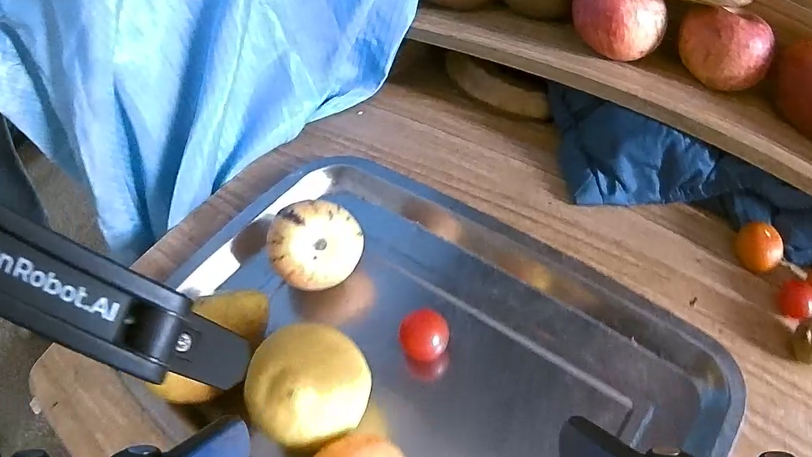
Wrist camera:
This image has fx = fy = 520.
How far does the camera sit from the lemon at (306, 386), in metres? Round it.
0.19 metres.

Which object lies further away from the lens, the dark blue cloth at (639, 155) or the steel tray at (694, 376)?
The dark blue cloth.

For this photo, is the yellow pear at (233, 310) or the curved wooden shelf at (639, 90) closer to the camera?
The yellow pear.

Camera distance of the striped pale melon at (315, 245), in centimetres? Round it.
26 centimetres.

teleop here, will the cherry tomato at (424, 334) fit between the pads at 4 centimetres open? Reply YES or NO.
YES.

